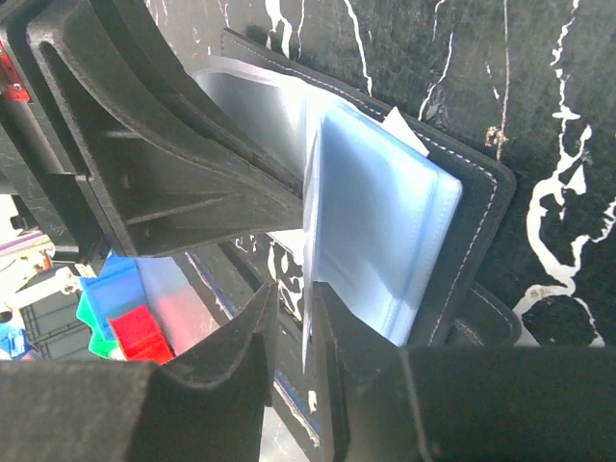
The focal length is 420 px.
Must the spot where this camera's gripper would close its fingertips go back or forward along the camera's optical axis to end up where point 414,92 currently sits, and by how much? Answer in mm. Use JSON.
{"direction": "back", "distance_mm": 19}

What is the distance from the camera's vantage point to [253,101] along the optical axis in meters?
0.189

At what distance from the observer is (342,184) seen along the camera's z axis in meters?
0.158

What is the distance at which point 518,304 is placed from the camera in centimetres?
12.5

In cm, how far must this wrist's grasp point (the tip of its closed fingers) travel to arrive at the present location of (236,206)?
4.6

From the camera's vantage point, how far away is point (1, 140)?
125 mm

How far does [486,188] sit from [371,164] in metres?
0.039

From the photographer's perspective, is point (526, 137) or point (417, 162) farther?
point (417, 162)

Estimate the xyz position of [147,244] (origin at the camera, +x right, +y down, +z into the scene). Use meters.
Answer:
(-0.069, 0.006, 0.178)

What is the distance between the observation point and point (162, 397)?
0.034 meters

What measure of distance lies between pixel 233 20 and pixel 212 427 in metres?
0.200

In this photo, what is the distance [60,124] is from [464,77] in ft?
0.401

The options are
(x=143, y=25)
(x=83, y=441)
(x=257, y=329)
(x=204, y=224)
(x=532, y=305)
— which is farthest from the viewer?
(x=204, y=224)

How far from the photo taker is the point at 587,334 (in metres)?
0.109

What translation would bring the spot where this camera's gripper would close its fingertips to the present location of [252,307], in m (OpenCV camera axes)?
(-0.010, 0.000, -0.036)

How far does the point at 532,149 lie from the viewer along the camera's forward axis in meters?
0.105

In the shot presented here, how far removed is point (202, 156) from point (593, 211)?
118 millimetres

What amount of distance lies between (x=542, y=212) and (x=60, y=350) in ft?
9.512

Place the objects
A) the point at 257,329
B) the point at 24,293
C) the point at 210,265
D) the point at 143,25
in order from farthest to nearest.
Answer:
the point at 24,293 → the point at 210,265 → the point at 143,25 → the point at 257,329

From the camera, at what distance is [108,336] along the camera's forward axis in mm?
915

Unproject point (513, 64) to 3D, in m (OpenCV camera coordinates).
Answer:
(0.050, -0.040, 0.102)

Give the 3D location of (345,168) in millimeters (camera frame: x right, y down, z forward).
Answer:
(13, -23, 154)

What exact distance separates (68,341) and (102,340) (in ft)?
6.165

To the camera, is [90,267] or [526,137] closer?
[526,137]

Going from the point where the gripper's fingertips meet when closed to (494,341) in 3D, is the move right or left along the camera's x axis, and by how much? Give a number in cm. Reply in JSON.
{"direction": "right", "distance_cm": 6.6}

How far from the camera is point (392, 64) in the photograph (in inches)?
5.22
